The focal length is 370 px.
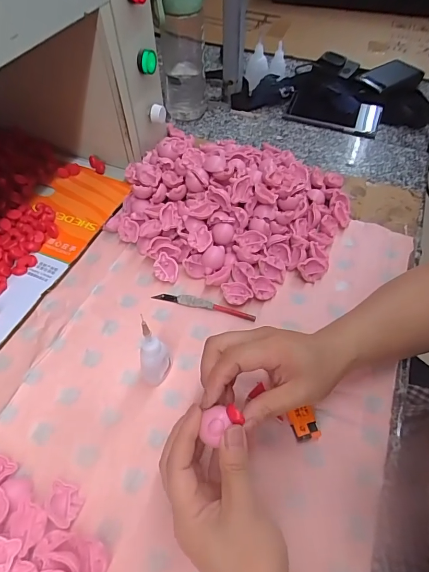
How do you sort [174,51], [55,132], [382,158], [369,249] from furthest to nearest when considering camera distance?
[174,51]
[382,158]
[55,132]
[369,249]

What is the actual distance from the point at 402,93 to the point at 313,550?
70.4cm

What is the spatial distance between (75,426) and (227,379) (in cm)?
17.1

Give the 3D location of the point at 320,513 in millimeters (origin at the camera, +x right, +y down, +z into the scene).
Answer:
(87, 187, 306)

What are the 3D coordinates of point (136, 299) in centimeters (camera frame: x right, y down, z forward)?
(-9.1, 1.6, 43.2)

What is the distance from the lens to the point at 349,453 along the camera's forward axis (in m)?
0.331

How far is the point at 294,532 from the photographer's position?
297mm

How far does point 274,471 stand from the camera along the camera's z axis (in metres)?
0.321

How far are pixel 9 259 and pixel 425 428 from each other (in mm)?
556

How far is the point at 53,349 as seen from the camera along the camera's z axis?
39.0cm

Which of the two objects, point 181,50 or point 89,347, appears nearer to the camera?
point 89,347

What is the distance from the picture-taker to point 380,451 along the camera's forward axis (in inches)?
13.16

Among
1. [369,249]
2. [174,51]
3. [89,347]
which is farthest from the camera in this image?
[174,51]

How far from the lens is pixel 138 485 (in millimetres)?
320

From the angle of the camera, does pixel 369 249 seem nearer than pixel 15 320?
No

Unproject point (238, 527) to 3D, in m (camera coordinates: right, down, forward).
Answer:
(0.015, 0.150, 0.231)

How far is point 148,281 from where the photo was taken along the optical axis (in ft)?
1.480

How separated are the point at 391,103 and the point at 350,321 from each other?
0.493 meters

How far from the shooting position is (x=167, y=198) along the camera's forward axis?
488mm

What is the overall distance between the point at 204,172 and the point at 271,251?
12.8 centimetres

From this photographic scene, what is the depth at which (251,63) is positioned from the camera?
682 millimetres

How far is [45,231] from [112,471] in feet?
0.981
